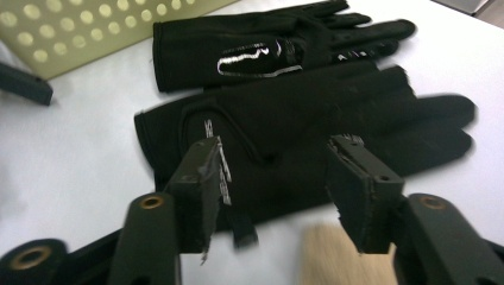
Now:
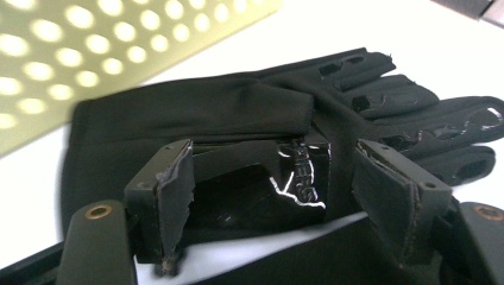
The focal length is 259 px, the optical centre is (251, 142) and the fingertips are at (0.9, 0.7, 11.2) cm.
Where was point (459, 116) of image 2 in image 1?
[381, 27]
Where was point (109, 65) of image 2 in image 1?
[174, 3]
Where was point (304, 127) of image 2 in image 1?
[292, 28]
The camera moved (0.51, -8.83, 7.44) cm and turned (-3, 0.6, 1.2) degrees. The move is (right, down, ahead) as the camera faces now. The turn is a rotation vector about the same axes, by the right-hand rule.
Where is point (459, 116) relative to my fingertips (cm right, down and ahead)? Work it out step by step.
Same point in image 1: (381, 27)
Lens distortion: small
With the camera's turn undone = (381, 27) rotated by (3, -0.6, -1.2) degrees = (378, 8)
Disparity in y = 8 - 116 = -108 px
Pixels from centre = 8 - 142 = -134 px
Depth = (focal length × move down - pixels from centre × move ahead) / disparity = (259 × (-8.83) - (-134) × 7.44) / (-108) = (-2286.97 - (-996.96)) / (-108) = -1290.01 / (-108) = 11.9 cm
Right of the camera = (x - centre x) × depth / focal length = (459 - 251) × 11.9 / 259 = 9.6 cm
Down from the camera = (y - centre y) × depth / focal length = (116 - 142) × 11.9 / 259 = -1.2 cm
Offset = (right, down, depth) - fingertips = (9.6, -1.2, 11.9) - (0.9, 0.7, 11.2) = (8.7, -1.9, 0.7) cm
Would closing now pinch that exact spot? no
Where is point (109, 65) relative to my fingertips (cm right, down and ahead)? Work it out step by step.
Same point in image 1: (174, 3)
Lens distortion: small
With the camera's turn undone = (174, 3) rotated by (3, -0.6, -1.2) degrees = (166, -14)
Disparity in y = -14 - 65 = -79 px
Pixels from centre = -14 - 142 = -156 px
Depth = (focal length × move down - pixels from centre × move ahead) / disparity = (259 × (-8.83) - (-156) × 7.44) / (-79) = (-2286.97 - (-1160.64)) / (-79) = -1126.33 / (-79) = 14.3 cm
Right of the camera = (x - centre x) × depth / focal length = (109 - 251) × 14.3 / 259 = -7.8 cm
Down from the camera = (y - centre y) × depth / focal length = (65 - 142) × 14.3 / 259 = -4.3 cm
Offset = (right, down, depth) - fingertips = (-7.8, -4.3, 14.3) - (0.9, 0.7, 11.2) = (-8.7, -5.0, 3.1) cm
Would closing now pinch that exact spot? no
